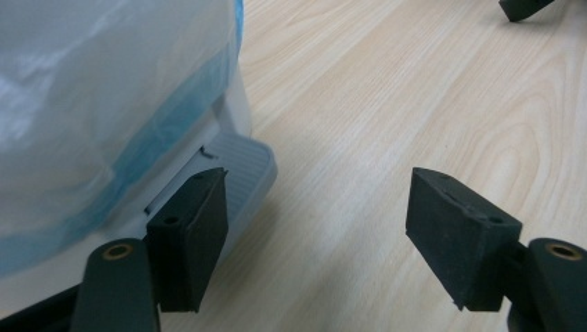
In this picture, how far from the camera is the translucent bag at (x=104, y=97)? Tell me briefly. Looks like 7.0cm.
In this picture, how far from the camera is point (x=439, y=65)? Tell me briefly. Looks like 21.7cm.
In this picture, how far from the camera is point (x=475, y=270)? Tell me briefly. Looks like 6.5cm.
In this picture, how far from the camera is point (x=121, y=42)? Tell me briefly. Looks like 6.8cm.
In this picture, how far from the camera is point (x=482, y=14)? Tell me briefly. Looks like 25.1cm.
In this picture, how far from the camera is point (x=442, y=116)? Tell me briefly. Looks like 18.8cm.
